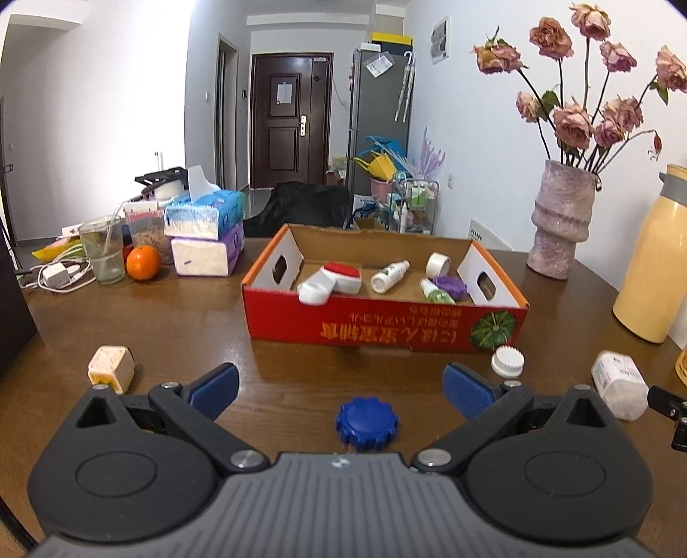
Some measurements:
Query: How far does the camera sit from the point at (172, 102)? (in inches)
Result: 83 in
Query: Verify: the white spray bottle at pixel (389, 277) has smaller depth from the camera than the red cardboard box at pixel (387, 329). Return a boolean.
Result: False
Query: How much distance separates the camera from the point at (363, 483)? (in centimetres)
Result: 5 cm
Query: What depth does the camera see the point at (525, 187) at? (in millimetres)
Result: 1080 mm
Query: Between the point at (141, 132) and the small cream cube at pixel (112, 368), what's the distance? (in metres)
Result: 2.84 m
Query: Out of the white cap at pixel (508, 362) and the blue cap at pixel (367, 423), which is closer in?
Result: The blue cap
